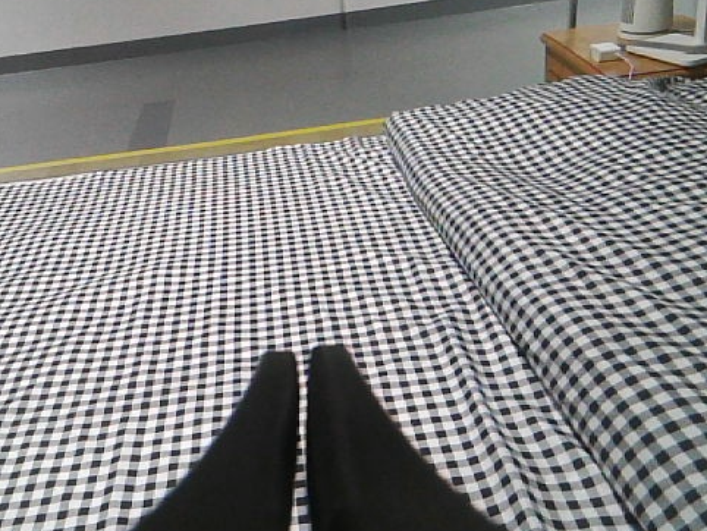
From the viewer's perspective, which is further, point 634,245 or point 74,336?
point 74,336

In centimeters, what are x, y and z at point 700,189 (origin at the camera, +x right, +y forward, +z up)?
(44.2, 96.6, 9.8)

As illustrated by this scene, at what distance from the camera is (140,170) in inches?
57.65

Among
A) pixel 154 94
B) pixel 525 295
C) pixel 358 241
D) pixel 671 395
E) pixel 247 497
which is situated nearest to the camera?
pixel 247 497

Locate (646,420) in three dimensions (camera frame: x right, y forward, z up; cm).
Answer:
(24.3, 64.2, -12.8)

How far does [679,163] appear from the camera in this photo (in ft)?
3.413

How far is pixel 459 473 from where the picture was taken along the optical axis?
0.696 meters

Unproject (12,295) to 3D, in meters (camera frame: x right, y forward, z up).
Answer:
(-0.496, 1.035, -0.044)

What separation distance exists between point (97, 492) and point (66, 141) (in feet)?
9.355

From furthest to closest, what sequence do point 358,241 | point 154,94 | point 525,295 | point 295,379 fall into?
point 154,94 > point 358,241 > point 525,295 > point 295,379

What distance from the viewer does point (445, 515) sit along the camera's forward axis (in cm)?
7.5

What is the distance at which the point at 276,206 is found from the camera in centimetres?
123.0

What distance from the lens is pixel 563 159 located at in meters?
1.130

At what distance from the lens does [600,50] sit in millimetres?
1771

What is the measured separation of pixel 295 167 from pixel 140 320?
52.5 centimetres

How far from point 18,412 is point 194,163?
0.763 meters

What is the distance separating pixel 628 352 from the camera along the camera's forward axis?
0.708m

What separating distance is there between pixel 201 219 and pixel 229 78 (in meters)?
2.826

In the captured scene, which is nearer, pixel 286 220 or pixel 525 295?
pixel 525 295

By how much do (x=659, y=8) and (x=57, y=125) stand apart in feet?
8.932

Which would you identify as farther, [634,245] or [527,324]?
[634,245]

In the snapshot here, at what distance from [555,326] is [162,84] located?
11.577 feet

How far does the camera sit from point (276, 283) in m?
1.009
